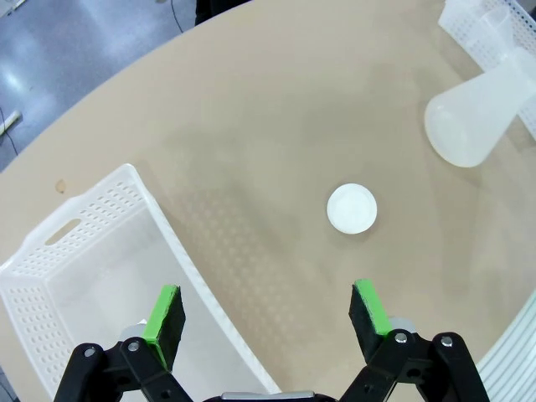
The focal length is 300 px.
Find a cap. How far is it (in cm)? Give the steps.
Location: (352, 208)
Endpoints: (351, 183), (351, 234)
Apparent size = 234 - 183 = 51 px
Real size ≈ 5.4 cm
Depth = focal length × real size / apparent size = 300 × 5.4 / 51 = 31.8 cm
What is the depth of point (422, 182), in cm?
33.2
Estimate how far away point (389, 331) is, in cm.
9.7
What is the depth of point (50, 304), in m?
0.287
